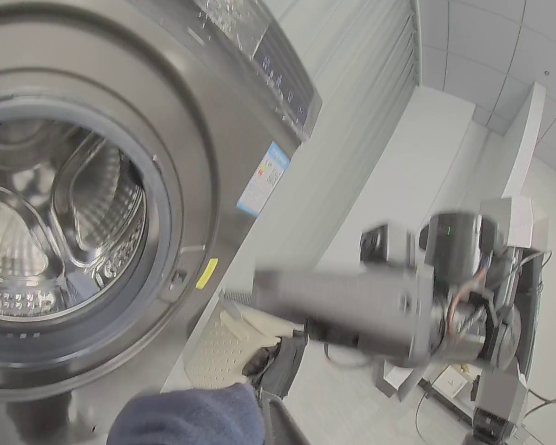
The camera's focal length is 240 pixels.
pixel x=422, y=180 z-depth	237.5 cm
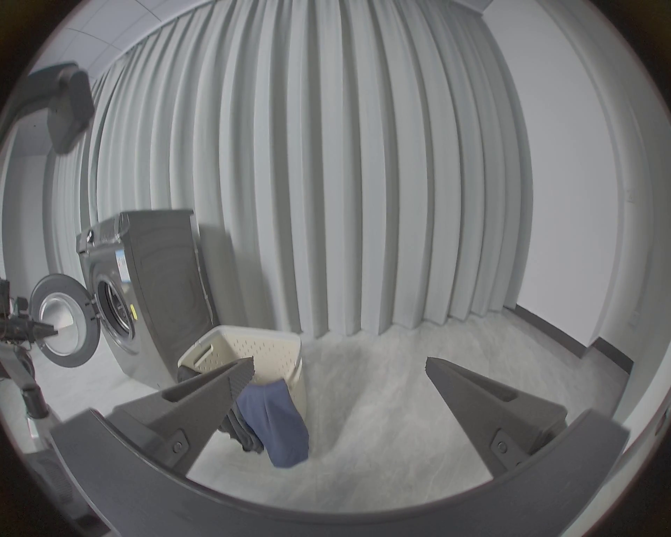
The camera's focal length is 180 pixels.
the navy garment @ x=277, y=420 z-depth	35.0 cm
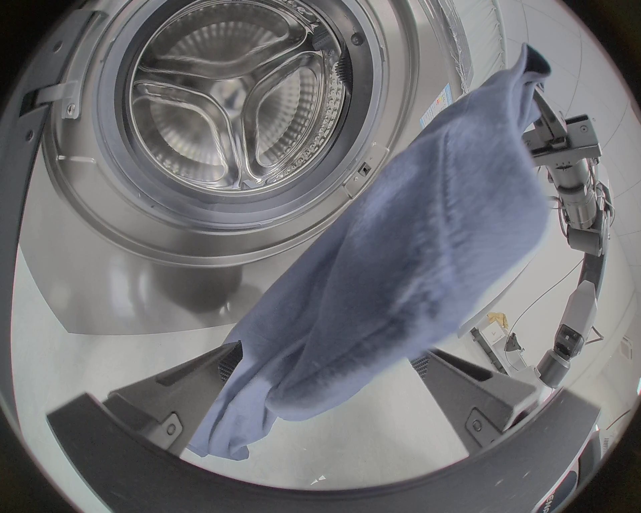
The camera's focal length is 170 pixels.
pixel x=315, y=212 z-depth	28.7 cm
